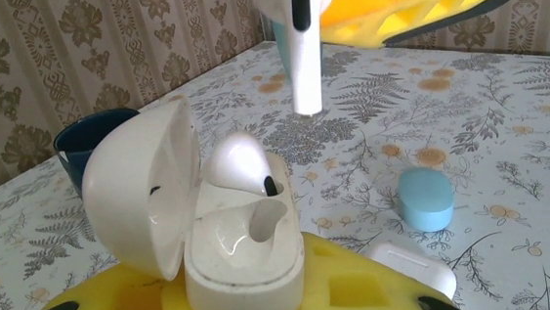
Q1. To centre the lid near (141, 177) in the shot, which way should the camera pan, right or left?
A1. Left.

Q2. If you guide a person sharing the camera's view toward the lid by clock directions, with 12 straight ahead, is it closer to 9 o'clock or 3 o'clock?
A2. 9 o'clock.

